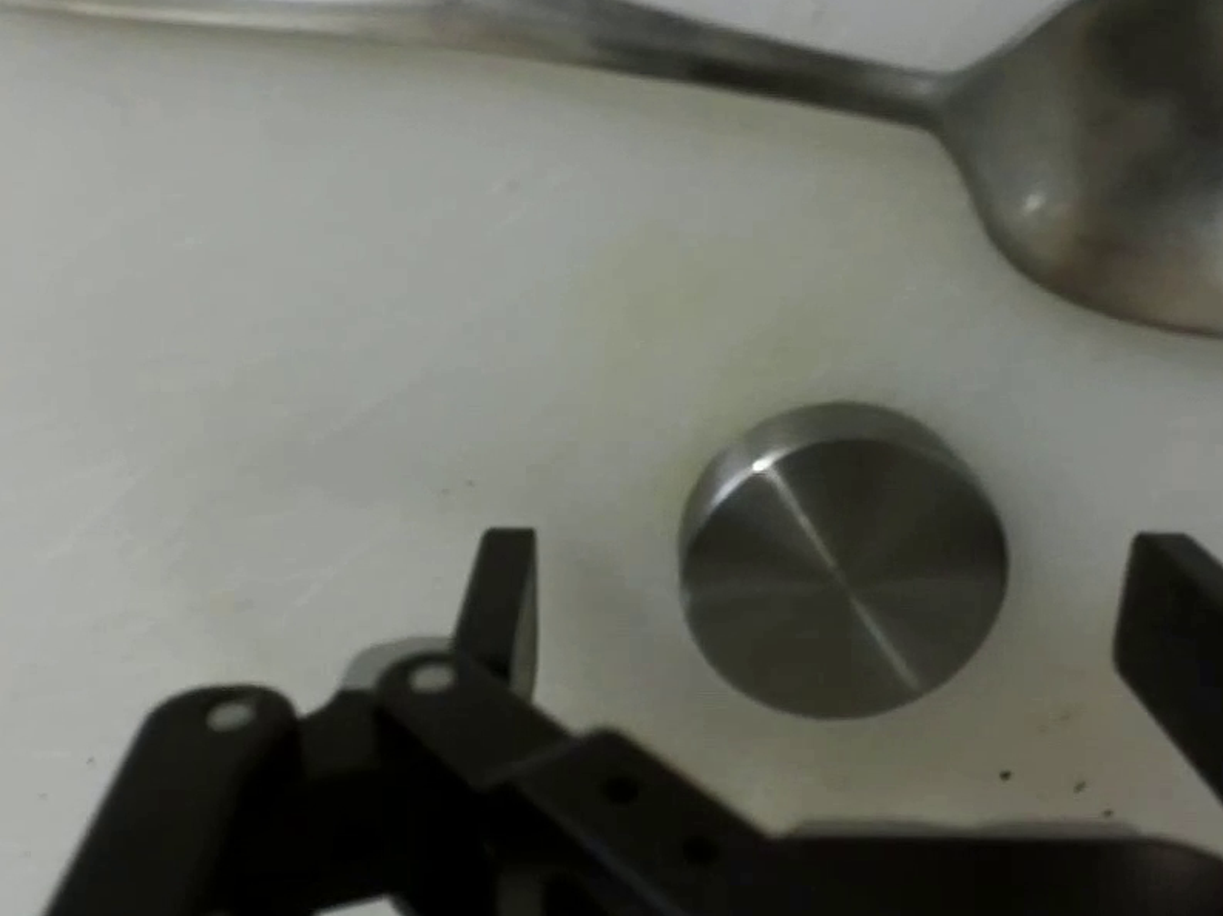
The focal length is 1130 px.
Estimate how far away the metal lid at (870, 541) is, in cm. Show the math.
Real size: about 4.3 cm
Edges: (700, 648), (972, 478)
Apparent size = sqrt((972 - 700)^2 + (648 - 478)^2) = 321 px
Depth = focal length * real size / apparent size = 1130 * 4.3 / 321 = 15.1 cm
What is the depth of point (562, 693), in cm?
17.7
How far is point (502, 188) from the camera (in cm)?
14.9
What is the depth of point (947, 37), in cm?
14.2
